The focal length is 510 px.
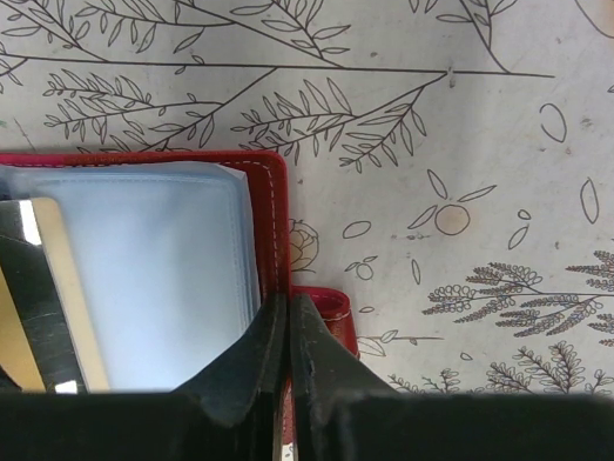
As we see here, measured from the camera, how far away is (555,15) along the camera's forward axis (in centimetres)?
11.4

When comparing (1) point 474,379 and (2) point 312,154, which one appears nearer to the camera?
(2) point 312,154

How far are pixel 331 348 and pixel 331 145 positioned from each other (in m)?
0.055

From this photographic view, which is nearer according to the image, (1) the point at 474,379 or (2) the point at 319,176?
(2) the point at 319,176

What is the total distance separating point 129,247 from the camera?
0.451 ft

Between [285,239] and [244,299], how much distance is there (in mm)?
20

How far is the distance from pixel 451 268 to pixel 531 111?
0.153 feet

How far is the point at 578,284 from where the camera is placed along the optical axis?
14.5 centimetres

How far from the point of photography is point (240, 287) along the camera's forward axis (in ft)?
0.456

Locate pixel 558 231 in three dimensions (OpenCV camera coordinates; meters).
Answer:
(0.067, 0.000, 0.138)

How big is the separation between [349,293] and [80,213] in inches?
3.10

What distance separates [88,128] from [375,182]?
7.6 centimetres

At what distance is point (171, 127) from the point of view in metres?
0.130

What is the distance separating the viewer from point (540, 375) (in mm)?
162

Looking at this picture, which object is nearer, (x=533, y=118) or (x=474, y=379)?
(x=533, y=118)

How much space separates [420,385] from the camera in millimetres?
166

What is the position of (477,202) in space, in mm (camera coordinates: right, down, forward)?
(45, -7, 135)

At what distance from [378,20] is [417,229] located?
0.055 m

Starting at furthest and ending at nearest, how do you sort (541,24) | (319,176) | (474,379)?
(474,379) → (319,176) → (541,24)

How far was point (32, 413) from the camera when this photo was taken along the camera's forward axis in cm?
3.2

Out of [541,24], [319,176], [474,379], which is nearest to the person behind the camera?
[541,24]

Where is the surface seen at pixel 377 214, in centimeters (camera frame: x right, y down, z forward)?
(1.9, -0.4, 13.9)

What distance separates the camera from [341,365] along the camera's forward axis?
0.090 meters
